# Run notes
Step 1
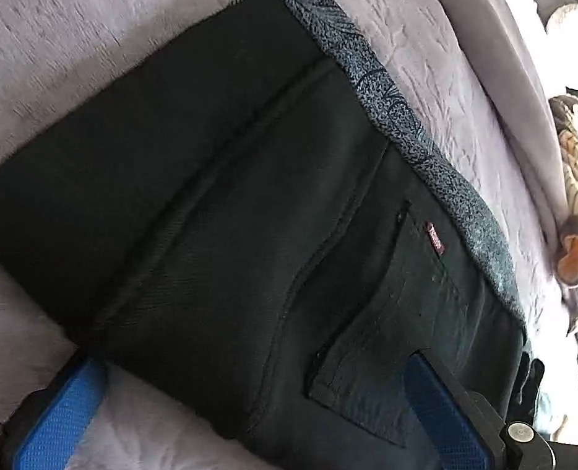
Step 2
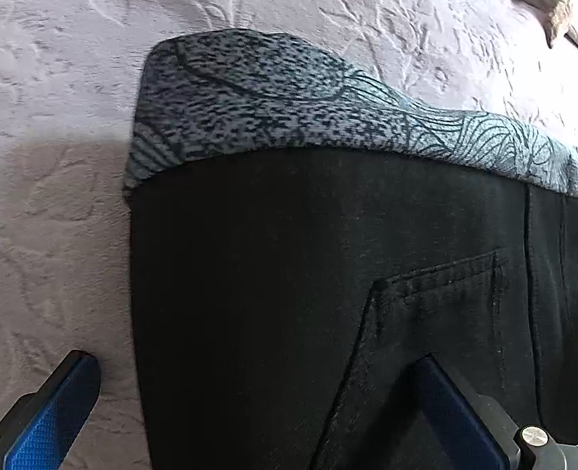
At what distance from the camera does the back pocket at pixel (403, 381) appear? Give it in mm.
Roughly 114 millimeters
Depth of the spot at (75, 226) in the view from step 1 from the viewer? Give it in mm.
Roughly 81 millimeters
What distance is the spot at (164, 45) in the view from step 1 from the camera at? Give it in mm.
Roughly 109 millimeters
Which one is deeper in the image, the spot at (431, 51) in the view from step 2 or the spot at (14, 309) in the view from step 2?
The spot at (431, 51) in the view from step 2
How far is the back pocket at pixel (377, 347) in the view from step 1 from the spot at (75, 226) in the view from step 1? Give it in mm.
Roughly 122 millimeters
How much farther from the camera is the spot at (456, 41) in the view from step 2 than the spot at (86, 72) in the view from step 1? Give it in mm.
135 millimeters
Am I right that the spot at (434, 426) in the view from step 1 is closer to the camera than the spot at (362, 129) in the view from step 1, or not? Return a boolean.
True
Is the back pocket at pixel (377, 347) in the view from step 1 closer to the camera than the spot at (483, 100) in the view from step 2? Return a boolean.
True
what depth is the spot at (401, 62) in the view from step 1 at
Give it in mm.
Roughly 207 millimeters
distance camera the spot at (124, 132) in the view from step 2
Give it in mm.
Roughly 119 millimeters
